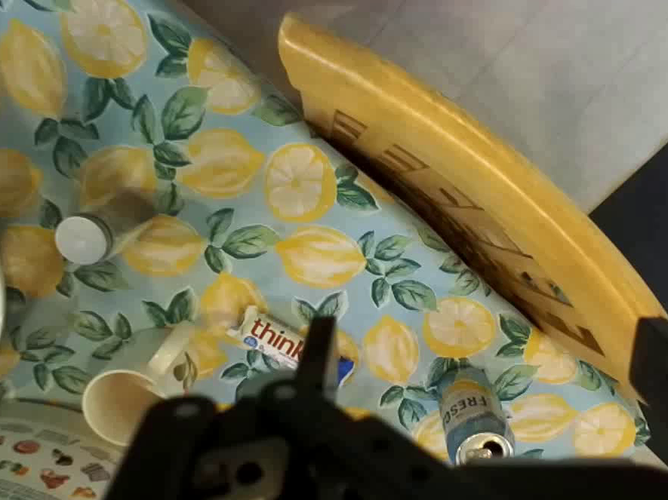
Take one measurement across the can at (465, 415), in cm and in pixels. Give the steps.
True size ≈ 6.1 cm
Endpoints: (441, 421), (502, 408)
Size in the image = √((502 − 441)² + (421 − 408)²) = 62 px
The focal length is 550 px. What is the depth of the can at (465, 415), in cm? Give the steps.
Depth = focal length × true size ÷ size in the image = 550 × 6.1 ÷ 62 = 54.1 cm
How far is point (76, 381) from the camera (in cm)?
61.5
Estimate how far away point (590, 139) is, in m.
1.354
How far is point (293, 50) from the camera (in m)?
0.353
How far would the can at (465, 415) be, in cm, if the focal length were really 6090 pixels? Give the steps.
Depth = focal length × true size ÷ size in the image = 6090 × 6.1 ÷ 62 = 599.2 cm
